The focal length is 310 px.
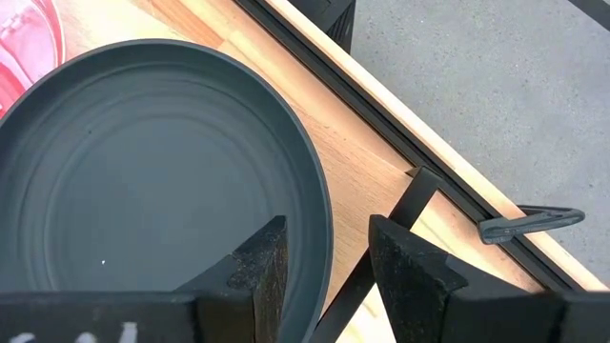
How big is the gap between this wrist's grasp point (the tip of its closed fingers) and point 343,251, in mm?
65

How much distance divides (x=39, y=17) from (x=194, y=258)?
20.4 centimetres

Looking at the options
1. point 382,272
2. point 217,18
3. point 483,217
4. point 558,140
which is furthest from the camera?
point 558,140

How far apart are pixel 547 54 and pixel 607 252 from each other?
29.20 inches

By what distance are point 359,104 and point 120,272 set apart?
26.1cm

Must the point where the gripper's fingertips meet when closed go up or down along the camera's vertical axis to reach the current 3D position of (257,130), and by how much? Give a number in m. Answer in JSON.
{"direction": "up", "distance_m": 0.042}

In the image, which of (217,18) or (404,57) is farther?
(404,57)

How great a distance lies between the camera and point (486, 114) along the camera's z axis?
114.2cm

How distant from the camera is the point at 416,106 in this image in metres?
1.157

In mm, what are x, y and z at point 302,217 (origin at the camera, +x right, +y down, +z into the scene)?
(0, 24, 165)

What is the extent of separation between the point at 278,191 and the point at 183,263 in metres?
0.068

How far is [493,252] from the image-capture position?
304 mm

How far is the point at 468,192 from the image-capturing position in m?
0.306

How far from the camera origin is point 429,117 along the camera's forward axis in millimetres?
1150

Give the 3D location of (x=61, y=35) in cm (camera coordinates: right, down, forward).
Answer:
(-16.6, -9.4, 21.1)

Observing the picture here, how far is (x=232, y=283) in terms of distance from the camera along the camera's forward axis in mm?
60

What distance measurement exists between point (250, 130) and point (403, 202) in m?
0.090

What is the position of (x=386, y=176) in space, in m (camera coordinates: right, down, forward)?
(0.046, 0.002, 0.173)

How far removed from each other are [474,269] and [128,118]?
0.187 m

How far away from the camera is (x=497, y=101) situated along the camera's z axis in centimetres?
114.4

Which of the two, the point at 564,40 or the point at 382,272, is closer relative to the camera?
the point at 382,272

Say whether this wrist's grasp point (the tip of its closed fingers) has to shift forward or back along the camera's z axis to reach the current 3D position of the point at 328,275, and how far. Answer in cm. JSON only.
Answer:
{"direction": "forward", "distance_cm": 4.0}

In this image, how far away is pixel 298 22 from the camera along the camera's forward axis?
1.141ft

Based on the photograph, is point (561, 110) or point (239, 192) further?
point (561, 110)

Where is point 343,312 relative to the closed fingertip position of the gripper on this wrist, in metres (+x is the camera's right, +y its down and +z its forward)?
(0.009, 0.048, 0.037)

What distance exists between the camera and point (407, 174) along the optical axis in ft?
0.566

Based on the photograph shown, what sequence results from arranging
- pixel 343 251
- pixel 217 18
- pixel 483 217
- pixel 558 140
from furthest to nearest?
1. pixel 558 140
2. pixel 217 18
3. pixel 483 217
4. pixel 343 251
